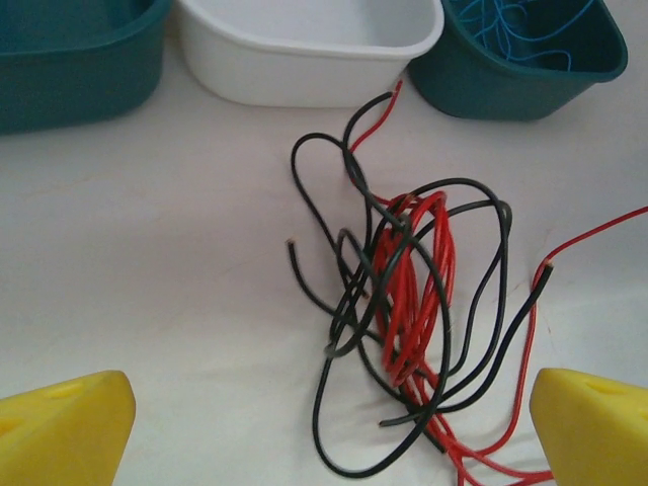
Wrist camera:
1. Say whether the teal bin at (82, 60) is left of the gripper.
yes
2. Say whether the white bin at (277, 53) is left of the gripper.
yes
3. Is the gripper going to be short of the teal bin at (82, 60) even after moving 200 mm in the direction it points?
no
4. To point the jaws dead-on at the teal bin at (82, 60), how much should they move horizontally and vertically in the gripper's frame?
left 103 mm; up 69 mm
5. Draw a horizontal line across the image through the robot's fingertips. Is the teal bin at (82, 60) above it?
yes
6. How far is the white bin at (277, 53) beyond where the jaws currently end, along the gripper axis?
155 mm
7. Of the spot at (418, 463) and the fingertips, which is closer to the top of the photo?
the fingertips
